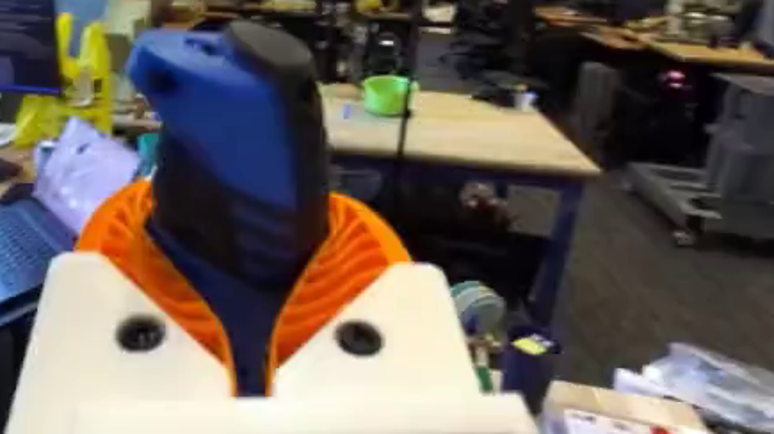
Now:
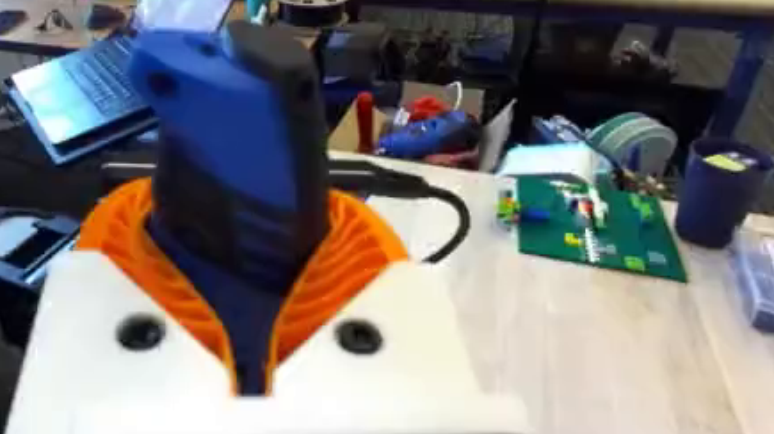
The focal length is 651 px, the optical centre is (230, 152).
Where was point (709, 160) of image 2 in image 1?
[518, 344]
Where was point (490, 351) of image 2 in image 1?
out of view
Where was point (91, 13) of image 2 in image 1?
out of view
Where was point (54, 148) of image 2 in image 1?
out of view
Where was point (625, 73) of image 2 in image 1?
[472, 219]
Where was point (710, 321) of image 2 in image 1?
out of view
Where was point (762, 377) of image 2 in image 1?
out of view
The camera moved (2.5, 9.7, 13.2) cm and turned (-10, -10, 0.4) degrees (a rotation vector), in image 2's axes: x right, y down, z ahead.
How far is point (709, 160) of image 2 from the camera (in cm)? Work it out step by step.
Same point in image 1: (518, 344)
Lens distortion: small
Without the rotation = (518, 344) rotated by (10, 10, -0.4) degrees = (654, 235)
Disparity in y = 235 - 160 = 75 px
Pixels from centre = 235 - 152 = 83 px
Depth = (focal length * move down - pixels from centre * move ahead) / disparity = (651 * 9.7 - 83 * 13.2) / 75 = (6314.7 - 1095.6) / 75 = 5219.1 / 75 = 69.6 cm
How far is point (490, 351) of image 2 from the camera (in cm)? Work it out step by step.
Same point in image 1: out of view, so can't triangulate
Depth ~ 60.6 cm
